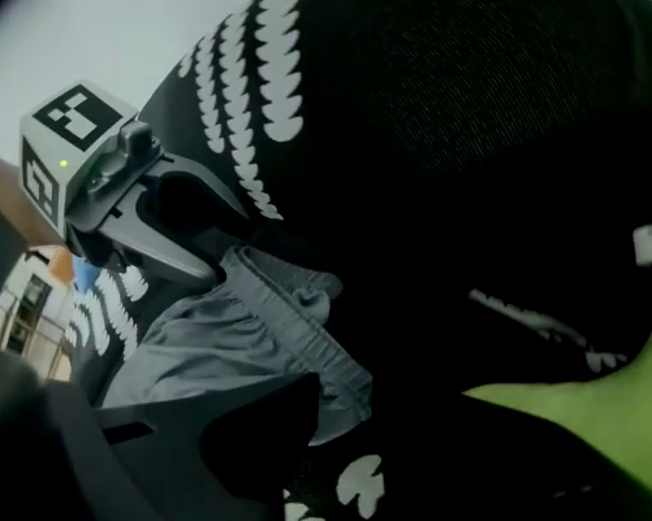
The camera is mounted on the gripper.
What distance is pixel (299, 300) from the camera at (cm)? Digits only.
15.1
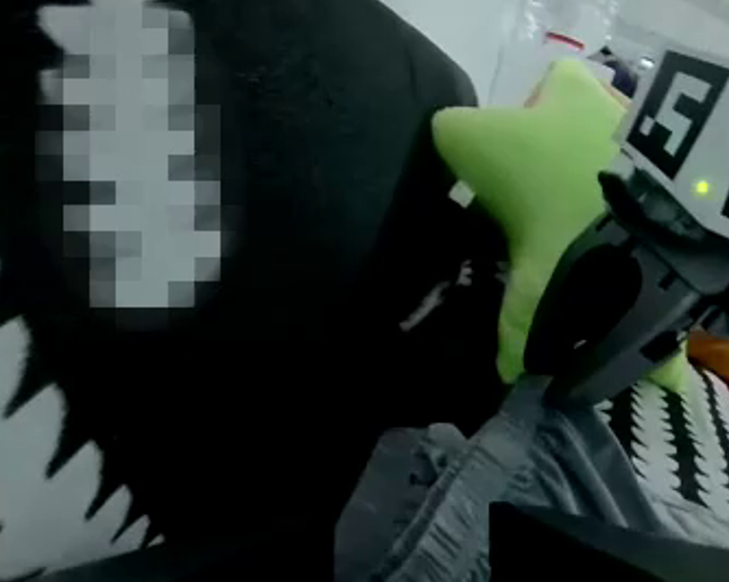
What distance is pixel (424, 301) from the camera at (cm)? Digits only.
32.7
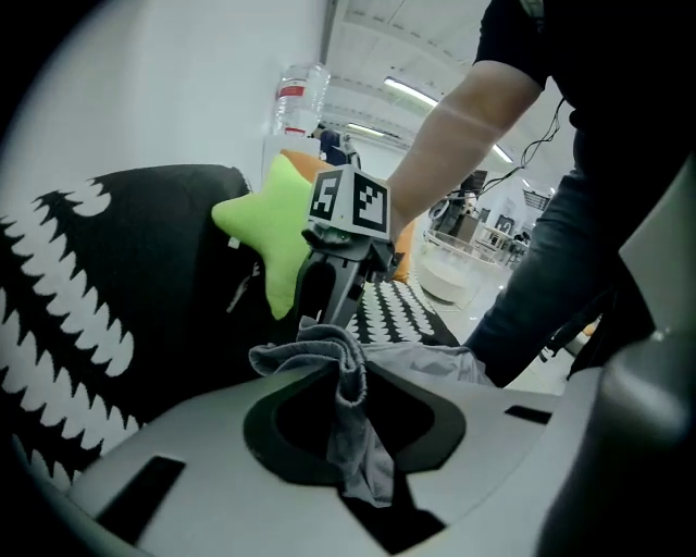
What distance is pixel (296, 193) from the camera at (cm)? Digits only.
30.5
